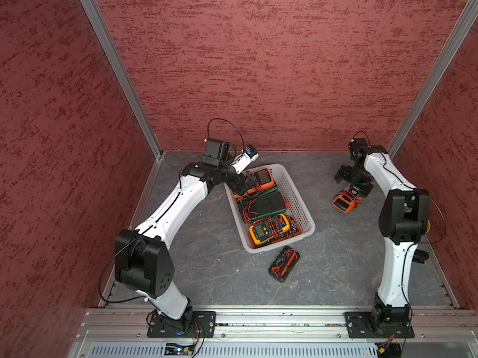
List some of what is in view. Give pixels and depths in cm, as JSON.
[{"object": "large red black multimeter", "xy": [286, 226], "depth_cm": 87.7}, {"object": "yellow black multimeter", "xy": [263, 230], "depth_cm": 87.9}, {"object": "black multimeter with red leads", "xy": [287, 257], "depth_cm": 85.8}]
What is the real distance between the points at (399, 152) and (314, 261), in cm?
72.3
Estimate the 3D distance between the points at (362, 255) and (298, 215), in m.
0.276
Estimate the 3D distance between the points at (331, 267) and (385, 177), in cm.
40.5
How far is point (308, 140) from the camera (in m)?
1.211
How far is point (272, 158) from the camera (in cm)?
120.9
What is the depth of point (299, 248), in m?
0.918
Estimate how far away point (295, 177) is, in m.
1.143
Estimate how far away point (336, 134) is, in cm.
118.7
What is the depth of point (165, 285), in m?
0.484
